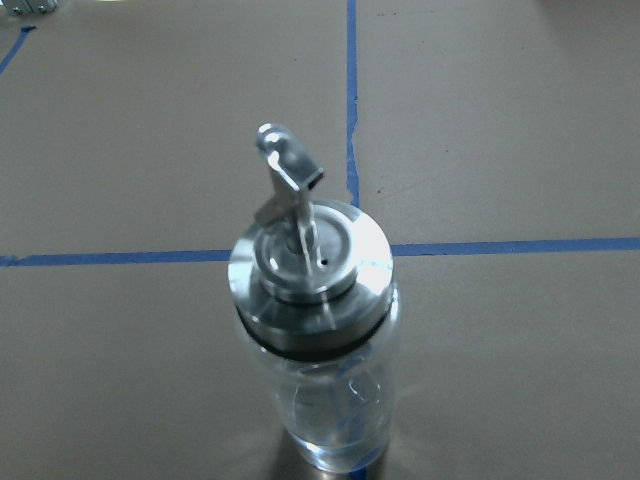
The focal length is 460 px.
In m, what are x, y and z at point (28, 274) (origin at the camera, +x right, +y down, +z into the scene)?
(-0.224, 0.028, 0.354)

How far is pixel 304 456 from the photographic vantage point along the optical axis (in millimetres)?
255

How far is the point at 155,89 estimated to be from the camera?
0.48 m

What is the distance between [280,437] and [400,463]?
2.75 inches

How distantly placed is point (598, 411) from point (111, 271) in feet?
1.11

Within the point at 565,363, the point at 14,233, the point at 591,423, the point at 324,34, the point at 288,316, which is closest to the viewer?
the point at 288,316

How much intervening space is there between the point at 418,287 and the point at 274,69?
29.0 cm

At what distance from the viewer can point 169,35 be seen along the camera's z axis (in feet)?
1.76

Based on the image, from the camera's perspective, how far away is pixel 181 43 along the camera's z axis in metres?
0.53

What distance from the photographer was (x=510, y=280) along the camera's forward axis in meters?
0.32

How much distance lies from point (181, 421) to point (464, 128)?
324 millimetres

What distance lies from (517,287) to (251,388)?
0.622ft

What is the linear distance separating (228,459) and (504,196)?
0.27 meters

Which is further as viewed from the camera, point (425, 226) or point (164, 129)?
point (164, 129)

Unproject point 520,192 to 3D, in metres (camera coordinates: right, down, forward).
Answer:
(0.157, -0.036, 0.364)

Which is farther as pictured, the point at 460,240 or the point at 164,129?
the point at 164,129

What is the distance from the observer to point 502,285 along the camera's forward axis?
31.8cm

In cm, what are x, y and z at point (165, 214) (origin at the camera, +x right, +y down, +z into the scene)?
(-12.7, -2.0, 37.9)

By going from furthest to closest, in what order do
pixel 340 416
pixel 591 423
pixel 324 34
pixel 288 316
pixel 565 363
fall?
pixel 324 34
pixel 565 363
pixel 591 423
pixel 340 416
pixel 288 316

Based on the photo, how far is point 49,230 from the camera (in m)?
0.38

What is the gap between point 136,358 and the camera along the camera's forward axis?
0.31 meters

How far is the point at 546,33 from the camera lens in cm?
48.2

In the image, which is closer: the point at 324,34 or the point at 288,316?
the point at 288,316
